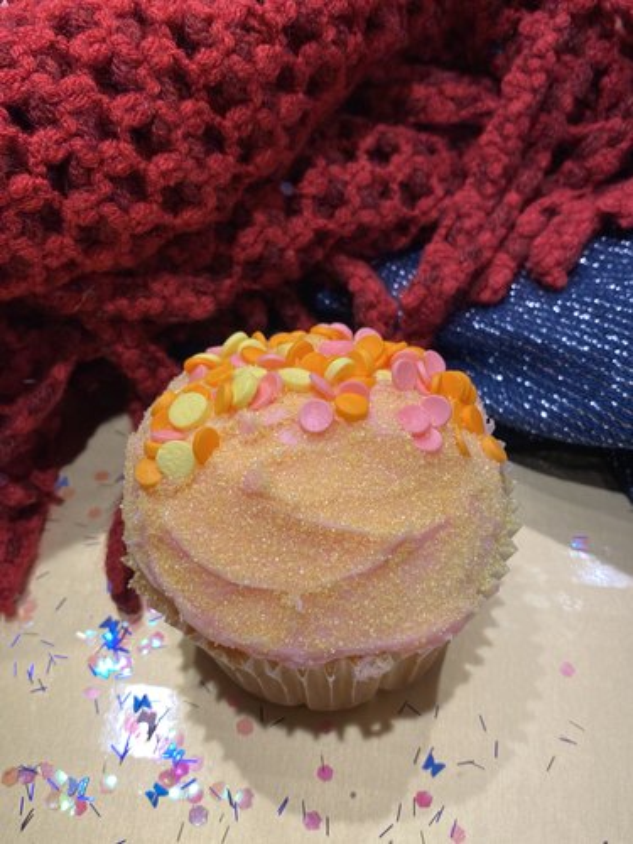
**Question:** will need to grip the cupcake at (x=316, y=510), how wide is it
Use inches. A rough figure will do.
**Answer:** About 3 inches.

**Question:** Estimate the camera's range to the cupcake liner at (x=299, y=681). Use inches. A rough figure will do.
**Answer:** The cupcake liner at (x=299, y=681) sits about 10 inches away.

